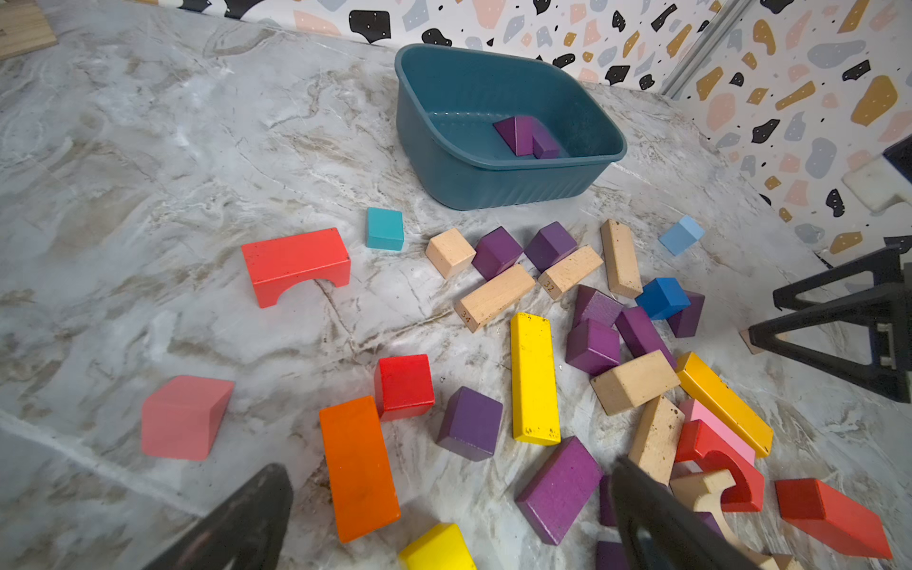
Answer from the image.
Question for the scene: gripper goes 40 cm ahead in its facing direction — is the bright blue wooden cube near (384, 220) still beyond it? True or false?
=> False.
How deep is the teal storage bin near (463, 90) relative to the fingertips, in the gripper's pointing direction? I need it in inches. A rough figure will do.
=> 14
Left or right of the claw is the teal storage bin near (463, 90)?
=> right
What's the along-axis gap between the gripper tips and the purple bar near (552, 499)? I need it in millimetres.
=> 57
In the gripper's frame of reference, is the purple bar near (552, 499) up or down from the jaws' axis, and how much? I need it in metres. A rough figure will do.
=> down by 0.10
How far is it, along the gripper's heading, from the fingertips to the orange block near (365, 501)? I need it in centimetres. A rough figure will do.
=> 3
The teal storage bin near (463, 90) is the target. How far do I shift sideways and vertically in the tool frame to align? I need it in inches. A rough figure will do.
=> right by 1 and up by 5
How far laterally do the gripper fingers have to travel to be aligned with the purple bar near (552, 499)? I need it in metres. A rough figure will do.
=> right by 0.06
